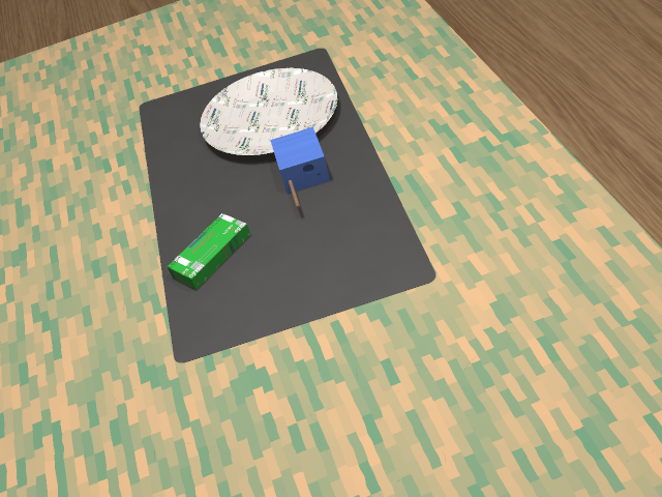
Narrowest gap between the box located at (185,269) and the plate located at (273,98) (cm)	12.8 cm
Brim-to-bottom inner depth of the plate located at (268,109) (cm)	1.7 cm
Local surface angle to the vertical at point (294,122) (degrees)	90°
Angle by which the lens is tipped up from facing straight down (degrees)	45°
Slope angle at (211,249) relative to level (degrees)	1°
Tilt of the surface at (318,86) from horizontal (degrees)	22°
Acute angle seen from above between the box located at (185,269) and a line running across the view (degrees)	53°
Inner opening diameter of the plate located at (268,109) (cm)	22.3 cm
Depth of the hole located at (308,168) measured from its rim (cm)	1.5 cm
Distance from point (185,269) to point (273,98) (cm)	39.8 cm
